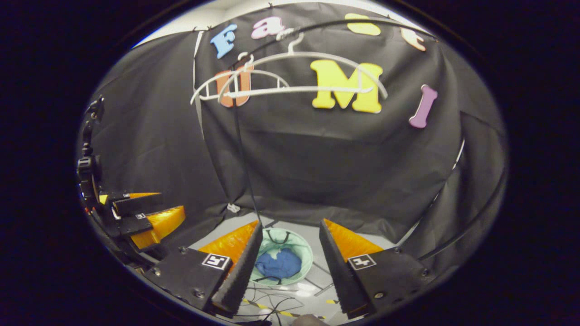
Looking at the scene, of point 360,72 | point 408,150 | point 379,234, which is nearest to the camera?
point 360,72

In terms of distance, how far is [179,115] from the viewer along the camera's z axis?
67.6 cm

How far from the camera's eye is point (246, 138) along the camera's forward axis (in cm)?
79.1

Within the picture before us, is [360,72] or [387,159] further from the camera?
[387,159]

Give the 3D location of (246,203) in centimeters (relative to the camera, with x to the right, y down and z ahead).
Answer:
(-32.6, 30.8, 101.0)

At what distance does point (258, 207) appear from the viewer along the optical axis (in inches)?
40.49

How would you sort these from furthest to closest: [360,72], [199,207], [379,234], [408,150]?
[199,207] > [379,234] > [408,150] > [360,72]

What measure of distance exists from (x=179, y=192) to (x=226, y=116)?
80.7 centimetres

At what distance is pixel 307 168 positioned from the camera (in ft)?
2.669

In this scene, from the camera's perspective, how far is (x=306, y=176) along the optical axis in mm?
845

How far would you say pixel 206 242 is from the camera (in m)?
1.032

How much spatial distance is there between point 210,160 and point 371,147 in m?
0.973

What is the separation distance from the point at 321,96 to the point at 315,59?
0.224 metres

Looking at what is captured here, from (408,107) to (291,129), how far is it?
2.075ft

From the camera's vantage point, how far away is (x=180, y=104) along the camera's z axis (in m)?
0.638

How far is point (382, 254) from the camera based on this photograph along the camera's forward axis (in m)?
0.066

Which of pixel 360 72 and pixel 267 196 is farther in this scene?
pixel 267 196

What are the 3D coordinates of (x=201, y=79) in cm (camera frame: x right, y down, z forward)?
(-51.7, -57.2, 58.2)

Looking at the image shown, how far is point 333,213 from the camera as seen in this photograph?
3.152 feet

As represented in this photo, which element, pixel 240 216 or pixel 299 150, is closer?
pixel 299 150

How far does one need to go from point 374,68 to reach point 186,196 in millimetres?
1591

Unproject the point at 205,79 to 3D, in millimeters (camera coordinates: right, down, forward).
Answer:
(-492, -564, 584)

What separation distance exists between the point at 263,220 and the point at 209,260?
116.9 cm
